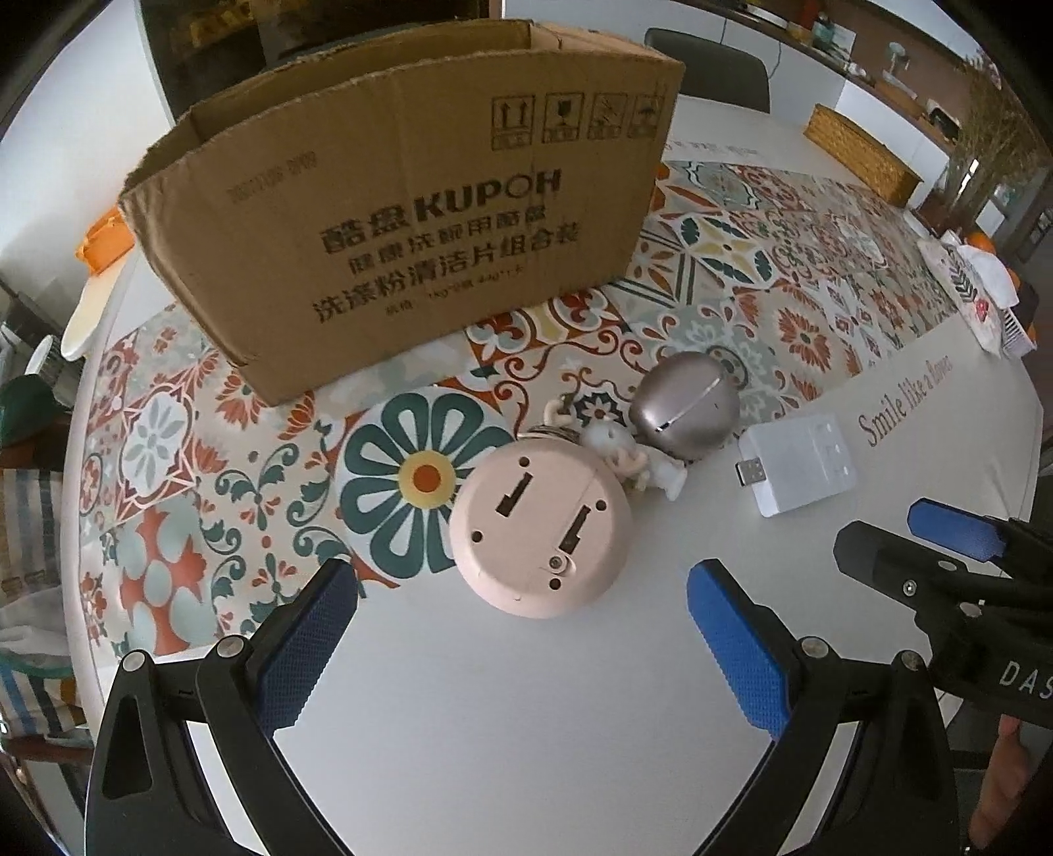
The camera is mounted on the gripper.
Operator: Is the cardboard box farther from the camera than the white power adapter located at (795, 461), or is it the other way around?
[A] the cardboard box
[B] the white power adapter
Robot: [B] the white power adapter
Operator: Give me the direct distance from the pink round gadget located at (539, 521) to the cardboard box located at (356, 203).
[A] 14 cm
[B] 7 cm
[C] 28 cm
Robot: [A] 14 cm
Operator: the pink round gadget how wide
[A] 3 cm
[B] 7 cm
Robot: [B] 7 cm
Operator: From the camera, how far is the pink round gadget?
[A] 15 cm
[B] 23 cm
[C] 36 cm
Robot: [A] 15 cm
